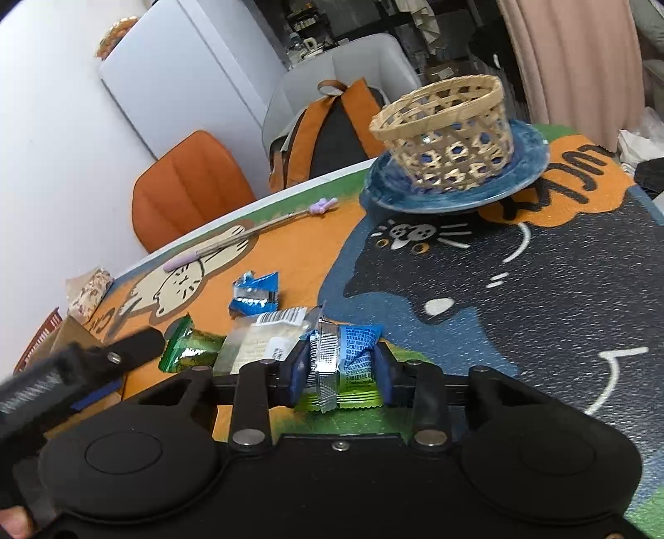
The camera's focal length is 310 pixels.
Measured from the camera, the farther of point 129,211 and point 326,266 is point 129,211.
From the viewpoint of this photo, point 351,354 is 5.2 in away.
A string stretched from point 594,341 to point 459,202 would measure 4.7 in.
The camera is separated from point 149,91 by 33.3 in.
The z-distance from the camera to point 459,202 is 7.3 in.
The Euclidean distance from point 226,157 to point 351,354 measures 38.1 in.
In camera coordinates, point 226,157 has a depth of 36.2 in.
The estimated depth of point 594,341 from the camera is 4.5 in.
